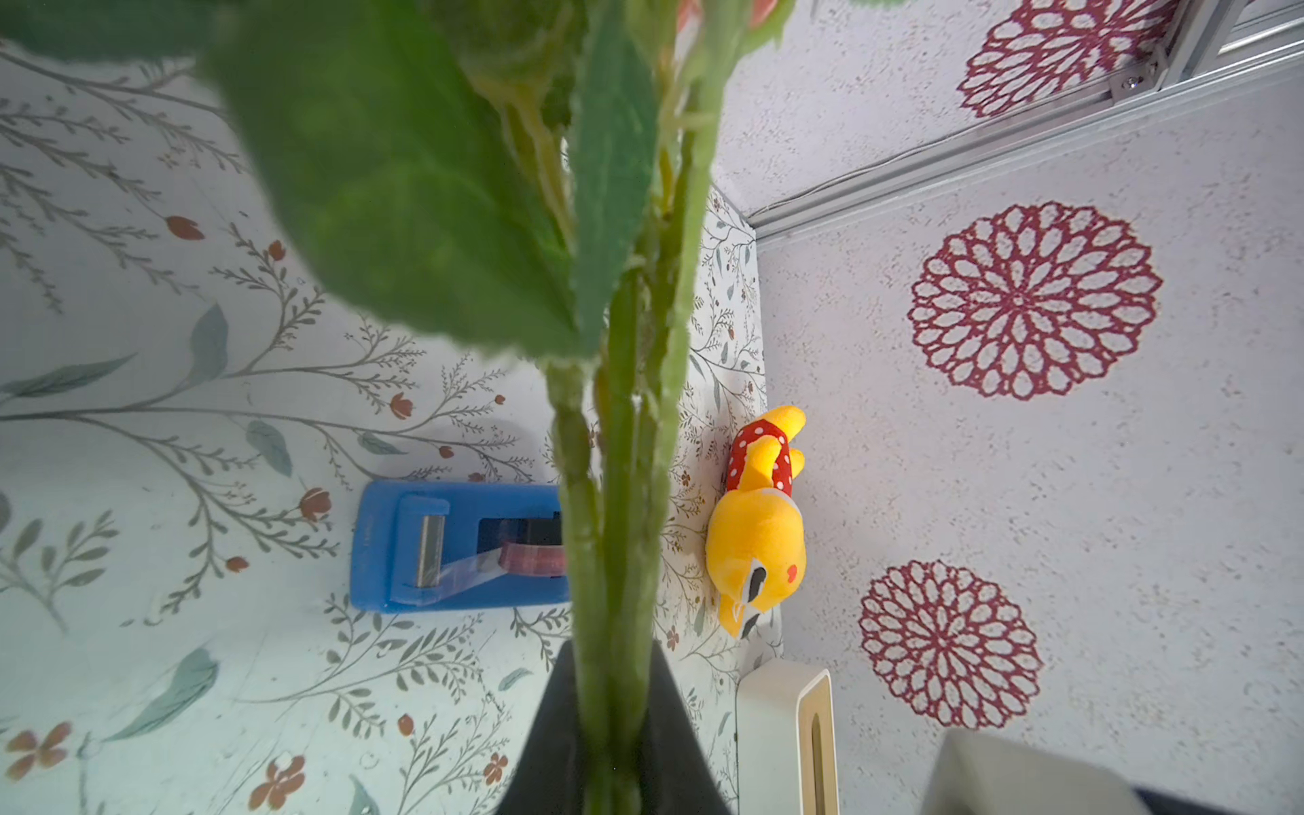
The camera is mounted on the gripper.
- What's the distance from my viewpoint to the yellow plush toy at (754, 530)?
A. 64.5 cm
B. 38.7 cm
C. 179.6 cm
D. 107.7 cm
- B
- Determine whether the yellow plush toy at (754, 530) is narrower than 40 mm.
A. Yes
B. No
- B
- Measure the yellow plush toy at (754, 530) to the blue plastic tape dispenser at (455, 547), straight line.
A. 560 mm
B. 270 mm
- B
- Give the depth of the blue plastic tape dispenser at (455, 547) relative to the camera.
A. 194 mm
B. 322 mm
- A
